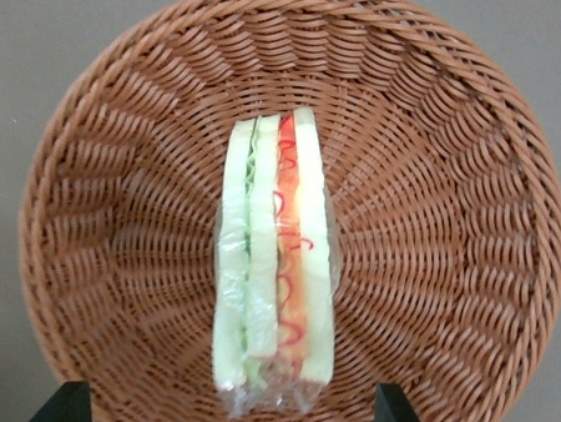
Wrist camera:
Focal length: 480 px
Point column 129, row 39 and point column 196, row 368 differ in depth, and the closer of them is point column 129, row 39.
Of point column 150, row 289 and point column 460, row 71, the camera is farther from point column 150, row 289.
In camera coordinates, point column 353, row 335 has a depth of 30.4 cm.
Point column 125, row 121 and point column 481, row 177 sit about 20.3 cm from each other.
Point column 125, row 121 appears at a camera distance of 27.4 cm.
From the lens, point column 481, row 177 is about 27.4 cm away.
